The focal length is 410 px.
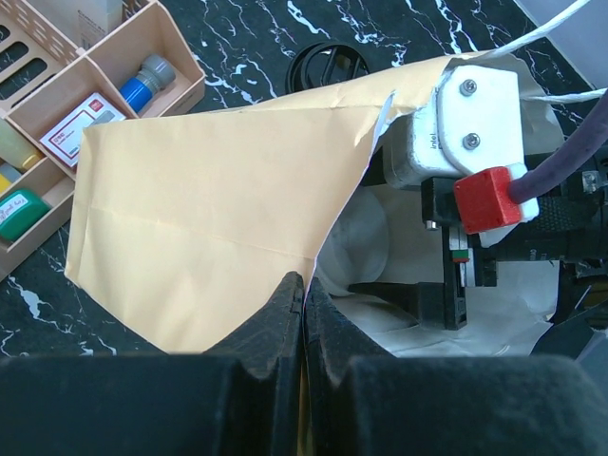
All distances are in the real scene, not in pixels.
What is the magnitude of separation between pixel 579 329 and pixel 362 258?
1.313 ft

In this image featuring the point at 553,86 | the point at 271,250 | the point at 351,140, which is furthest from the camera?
the point at 553,86

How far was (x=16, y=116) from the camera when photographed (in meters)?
0.331

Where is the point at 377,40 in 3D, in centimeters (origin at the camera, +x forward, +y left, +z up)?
(52.7, -9.5, 24.1)

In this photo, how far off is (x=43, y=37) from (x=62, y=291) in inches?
9.55

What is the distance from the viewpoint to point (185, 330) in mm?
187

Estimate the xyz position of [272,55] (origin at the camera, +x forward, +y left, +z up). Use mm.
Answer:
(487, 37, 204)

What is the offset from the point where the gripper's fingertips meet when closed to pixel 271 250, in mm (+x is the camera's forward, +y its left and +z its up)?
(6, 12, 11)

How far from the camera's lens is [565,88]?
1.950 feet

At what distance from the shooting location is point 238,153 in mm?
168

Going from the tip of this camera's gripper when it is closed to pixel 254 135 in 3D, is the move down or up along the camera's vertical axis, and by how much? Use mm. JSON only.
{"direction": "up", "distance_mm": 56}

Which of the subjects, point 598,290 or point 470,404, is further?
point 598,290

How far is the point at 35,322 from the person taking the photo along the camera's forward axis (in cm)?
38.0

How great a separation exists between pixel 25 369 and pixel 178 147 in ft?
0.564

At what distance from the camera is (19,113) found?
0.332 metres

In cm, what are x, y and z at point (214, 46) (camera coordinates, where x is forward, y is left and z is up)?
(47.2, 10.3, 20.8)

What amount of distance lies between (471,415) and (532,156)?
0.203m

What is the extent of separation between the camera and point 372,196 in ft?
1.038

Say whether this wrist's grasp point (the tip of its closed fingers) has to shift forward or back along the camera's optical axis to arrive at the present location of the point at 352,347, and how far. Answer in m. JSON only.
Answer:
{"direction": "back", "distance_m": 0.068}

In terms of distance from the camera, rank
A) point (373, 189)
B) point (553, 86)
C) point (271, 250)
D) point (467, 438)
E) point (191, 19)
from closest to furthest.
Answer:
point (467, 438)
point (271, 250)
point (373, 189)
point (191, 19)
point (553, 86)

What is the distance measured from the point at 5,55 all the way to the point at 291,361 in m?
0.492

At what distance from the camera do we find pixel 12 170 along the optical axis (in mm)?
348

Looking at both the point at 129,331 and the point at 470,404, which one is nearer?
the point at 470,404

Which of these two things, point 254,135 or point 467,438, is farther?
point 254,135

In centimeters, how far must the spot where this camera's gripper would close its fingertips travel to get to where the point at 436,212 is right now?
5.3

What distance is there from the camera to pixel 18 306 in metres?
0.379

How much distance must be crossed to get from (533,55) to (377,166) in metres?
0.470
